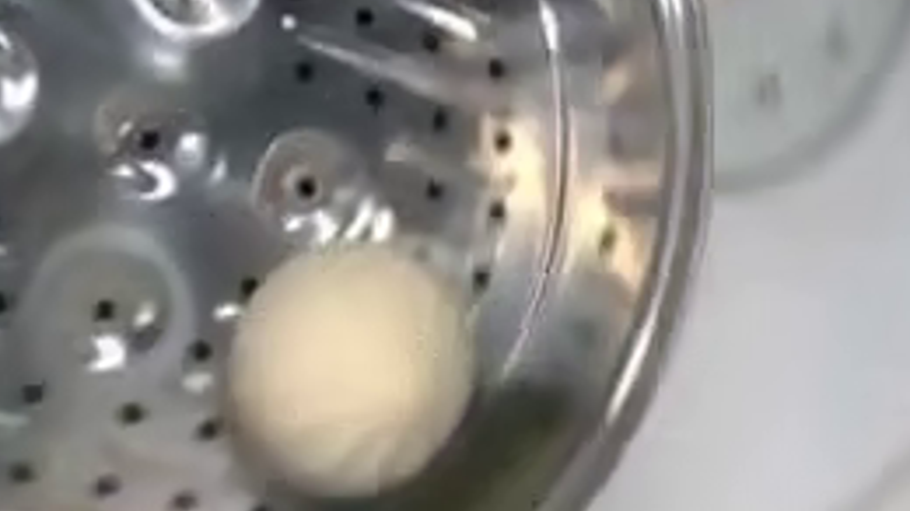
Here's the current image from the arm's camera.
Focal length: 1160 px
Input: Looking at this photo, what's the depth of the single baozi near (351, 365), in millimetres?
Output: 328mm from the camera.
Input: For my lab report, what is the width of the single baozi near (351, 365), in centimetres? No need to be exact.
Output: I'd estimate 7cm.
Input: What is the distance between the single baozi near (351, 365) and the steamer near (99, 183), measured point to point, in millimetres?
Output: Best guess: 90mm.
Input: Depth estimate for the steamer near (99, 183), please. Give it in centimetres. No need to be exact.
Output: The steamer near (99, 183) sits about 33cm away.
